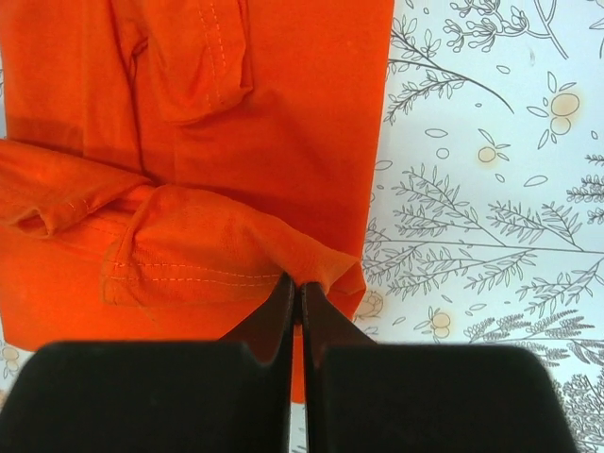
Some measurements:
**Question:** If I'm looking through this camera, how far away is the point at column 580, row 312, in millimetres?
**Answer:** 206 mm

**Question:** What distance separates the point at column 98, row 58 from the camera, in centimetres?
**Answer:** 19.3 cm

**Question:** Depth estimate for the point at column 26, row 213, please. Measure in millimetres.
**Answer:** 174 mm

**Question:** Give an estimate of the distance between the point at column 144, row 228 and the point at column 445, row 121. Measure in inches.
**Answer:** 6.2 in

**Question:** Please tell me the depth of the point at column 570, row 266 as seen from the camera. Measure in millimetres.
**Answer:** 201 mm

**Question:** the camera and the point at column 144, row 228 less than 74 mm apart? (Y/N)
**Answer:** N

